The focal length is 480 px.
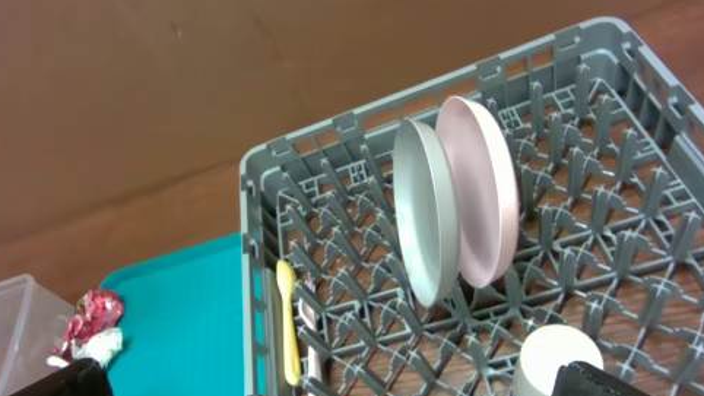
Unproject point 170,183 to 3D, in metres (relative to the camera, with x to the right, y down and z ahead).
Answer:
(-0.321, -0.026, 0.820)

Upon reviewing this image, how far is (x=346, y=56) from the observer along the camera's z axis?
26.30 inches

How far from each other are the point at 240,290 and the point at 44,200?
46.3 centimetres

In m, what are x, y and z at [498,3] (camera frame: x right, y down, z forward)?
(0.192, -0.255, 0.637)

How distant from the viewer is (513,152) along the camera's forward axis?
1.892ft

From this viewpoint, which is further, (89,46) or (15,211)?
(15,211)

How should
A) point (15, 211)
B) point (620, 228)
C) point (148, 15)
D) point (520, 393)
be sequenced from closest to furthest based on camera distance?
point (520, 393)
point (620, 228)
point (148, 15)
point (15, 211)

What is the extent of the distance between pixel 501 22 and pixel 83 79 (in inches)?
22.89

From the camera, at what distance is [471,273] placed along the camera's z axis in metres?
0.462

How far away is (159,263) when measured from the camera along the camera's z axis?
0.700 metres

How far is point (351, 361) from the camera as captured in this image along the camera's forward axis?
50.7 cm

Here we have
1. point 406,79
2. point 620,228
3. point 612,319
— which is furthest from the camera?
point 406,79

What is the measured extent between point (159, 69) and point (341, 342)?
1.445 feet

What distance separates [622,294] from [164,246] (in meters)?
0.623

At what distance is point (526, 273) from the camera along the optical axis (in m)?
0.500

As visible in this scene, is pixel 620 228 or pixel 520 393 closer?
pixel 520 393

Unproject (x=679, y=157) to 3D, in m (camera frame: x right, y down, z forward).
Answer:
(0.332, -0.041, 0.494)

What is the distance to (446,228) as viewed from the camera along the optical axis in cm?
38.2

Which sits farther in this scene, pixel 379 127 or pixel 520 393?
pixel 379 127

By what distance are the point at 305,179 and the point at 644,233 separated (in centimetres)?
41.6

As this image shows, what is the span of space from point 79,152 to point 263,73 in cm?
33.9

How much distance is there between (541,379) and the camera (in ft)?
1.159

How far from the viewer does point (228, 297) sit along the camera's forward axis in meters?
0.634
